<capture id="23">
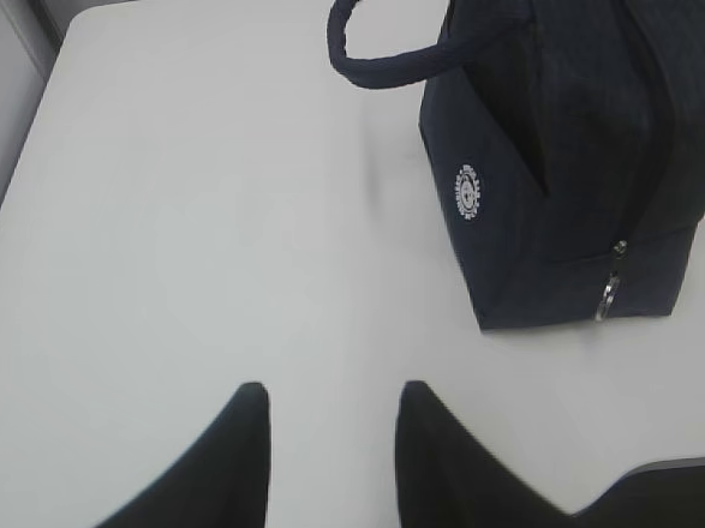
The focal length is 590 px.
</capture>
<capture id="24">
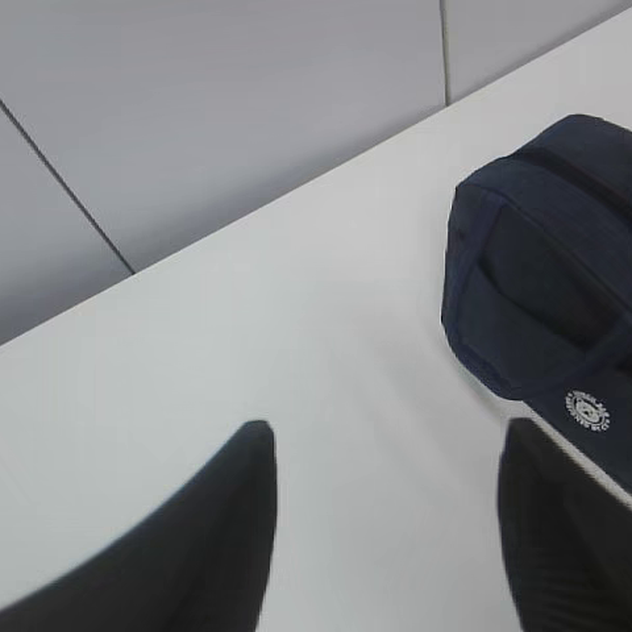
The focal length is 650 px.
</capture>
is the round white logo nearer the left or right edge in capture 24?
right
